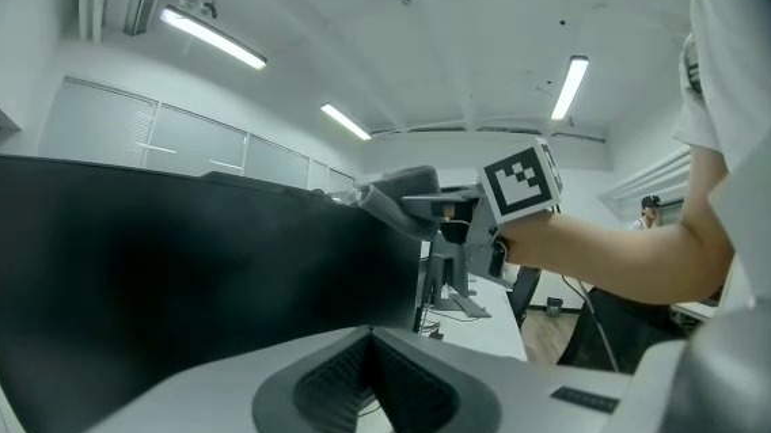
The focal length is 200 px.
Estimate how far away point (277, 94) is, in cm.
268.7
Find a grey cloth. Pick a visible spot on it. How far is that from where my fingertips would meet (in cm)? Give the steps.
Where the fingertips would meet: pixel (381, 322), depth ≈ 11.0 cm
Grey cloth: pixel (386, 209), depth ≈ 27.1 cm
Ahead = object depth − fingertip depth = 27.1 − 11.0 = 16.1 cm
Right of the fingertips ≈ 1.7 cm
Down from the fingertips ≈ -7.8 cm
Total distance = √(ahead² + right² + down²) = √(16.1² + 1.7² + (-7.8)²) = 18.0 cm
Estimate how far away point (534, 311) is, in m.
2.818
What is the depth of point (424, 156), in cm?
419.1
